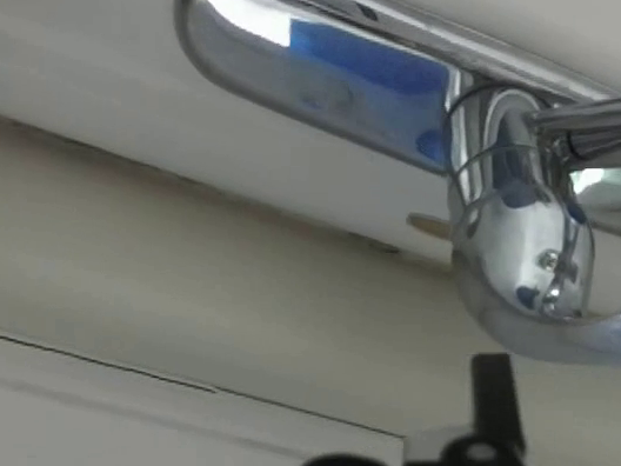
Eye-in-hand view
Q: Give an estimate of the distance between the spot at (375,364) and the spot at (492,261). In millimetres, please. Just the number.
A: 122
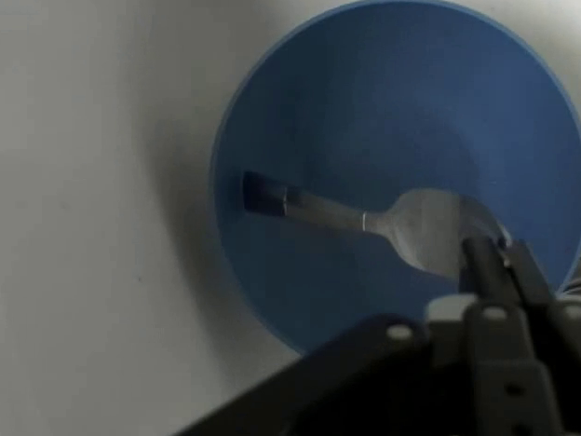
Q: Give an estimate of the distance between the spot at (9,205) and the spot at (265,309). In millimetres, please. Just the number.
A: 141
